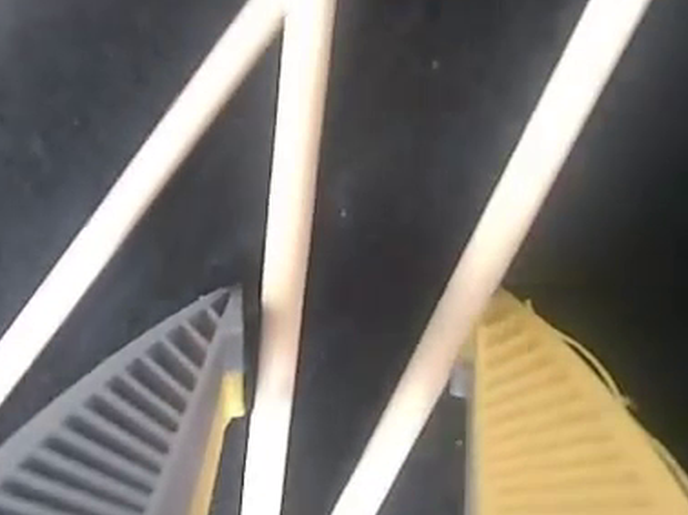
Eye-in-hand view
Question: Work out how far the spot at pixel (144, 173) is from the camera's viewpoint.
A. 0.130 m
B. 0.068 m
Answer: A. 0.130 m

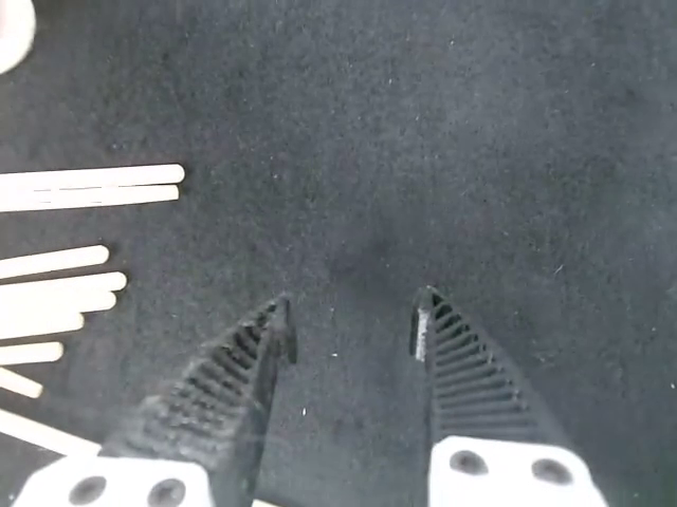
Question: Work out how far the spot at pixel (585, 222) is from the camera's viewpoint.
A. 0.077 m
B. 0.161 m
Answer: B. 0.161 m

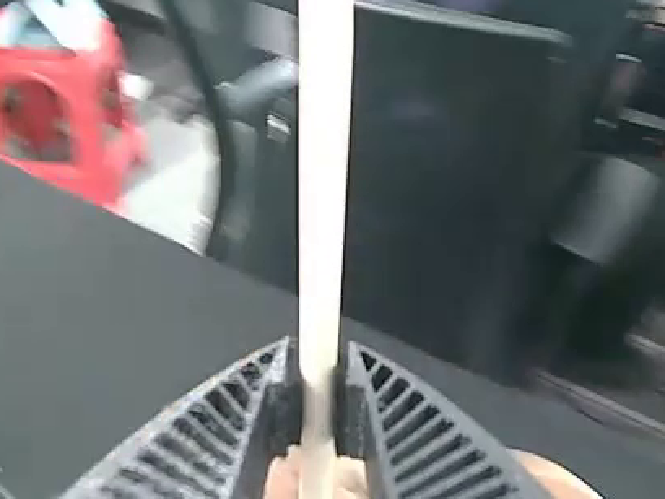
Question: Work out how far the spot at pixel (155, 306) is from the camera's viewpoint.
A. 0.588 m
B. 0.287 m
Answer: A. 0.588 m

